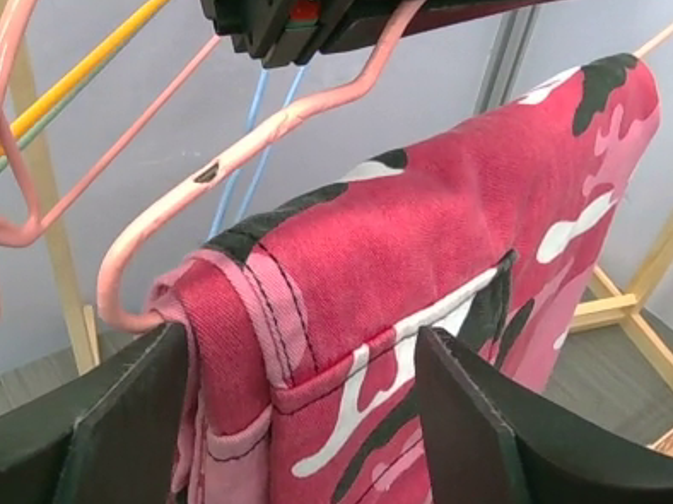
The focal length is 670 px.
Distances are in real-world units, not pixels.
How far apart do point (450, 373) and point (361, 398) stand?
0.060 metres

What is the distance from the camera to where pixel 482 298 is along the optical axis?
211mm

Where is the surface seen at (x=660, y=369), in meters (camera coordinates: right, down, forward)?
(0.355, 0.130, 0.742)

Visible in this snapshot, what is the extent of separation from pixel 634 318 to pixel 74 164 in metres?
0.621

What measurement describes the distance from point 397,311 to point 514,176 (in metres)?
0.069

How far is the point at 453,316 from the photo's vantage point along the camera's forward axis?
0.197 metres

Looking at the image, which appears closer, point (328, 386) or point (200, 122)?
point (328, 386)

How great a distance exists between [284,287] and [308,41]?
0.184 ft

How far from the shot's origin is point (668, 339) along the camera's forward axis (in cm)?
78.5

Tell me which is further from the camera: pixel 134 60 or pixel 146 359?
pixel 134 60

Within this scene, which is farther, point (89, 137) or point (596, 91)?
point (89, 137)

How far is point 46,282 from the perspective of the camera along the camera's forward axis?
0.641 metres

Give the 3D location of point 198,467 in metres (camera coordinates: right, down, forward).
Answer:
(-0.032, 0.051, 0.155)

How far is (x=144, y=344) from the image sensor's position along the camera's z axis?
127mm

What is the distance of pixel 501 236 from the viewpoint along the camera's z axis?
8.21 inches

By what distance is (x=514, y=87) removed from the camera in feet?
2.842

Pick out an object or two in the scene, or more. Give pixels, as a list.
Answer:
- pink hanger [257,137]

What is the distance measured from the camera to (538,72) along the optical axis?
83.1cm
